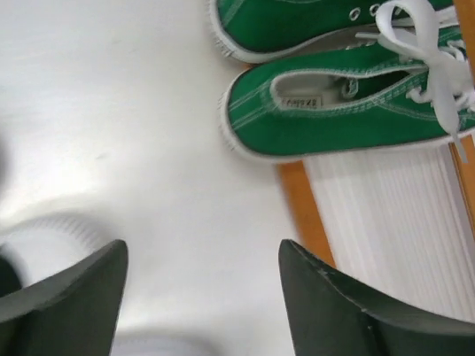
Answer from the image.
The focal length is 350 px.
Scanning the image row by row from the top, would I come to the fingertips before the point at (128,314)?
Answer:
Yes.
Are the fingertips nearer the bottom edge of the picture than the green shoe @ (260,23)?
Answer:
Yes.
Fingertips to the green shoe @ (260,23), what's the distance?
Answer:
I estimate 14.1 centimetres.
